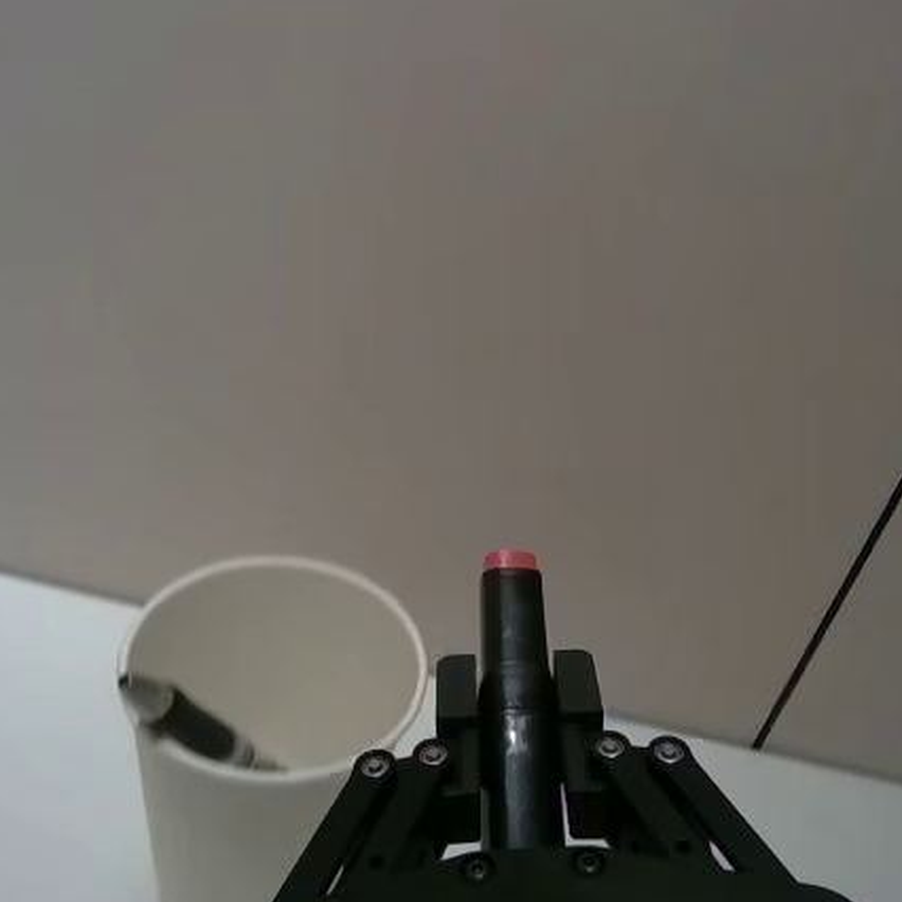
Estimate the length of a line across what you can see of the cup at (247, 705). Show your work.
Physical size ~ 10.0 cm
Edge pixels: (149, 825), (354, 575)
Size in the image = sqrt((354 - 149)**2 + (825 - 575)**2) = 323 px
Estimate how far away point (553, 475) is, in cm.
35.3
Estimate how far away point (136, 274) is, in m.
0.328
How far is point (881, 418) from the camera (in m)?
0.321
